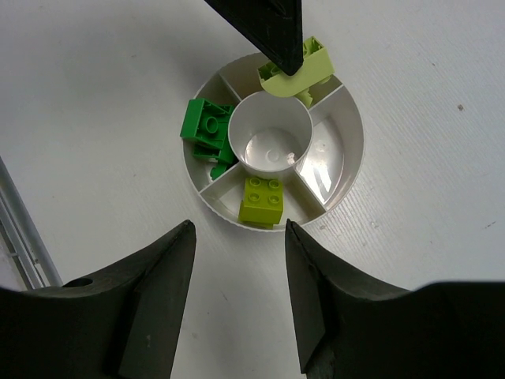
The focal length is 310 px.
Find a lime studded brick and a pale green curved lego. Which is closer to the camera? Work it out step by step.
Lime studded brick: at (262, 205), depth ~ 24.3 cm
Pale green curved lego: at (316, 70), depth ~ 20.9 cm
Comparison: 20.9 < 24.3
Closer: pale green curved lego
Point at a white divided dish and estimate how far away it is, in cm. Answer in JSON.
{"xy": [323, 171], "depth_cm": 31.2}
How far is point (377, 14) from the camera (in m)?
0.346
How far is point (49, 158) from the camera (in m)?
0.366
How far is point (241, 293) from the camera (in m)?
0.332
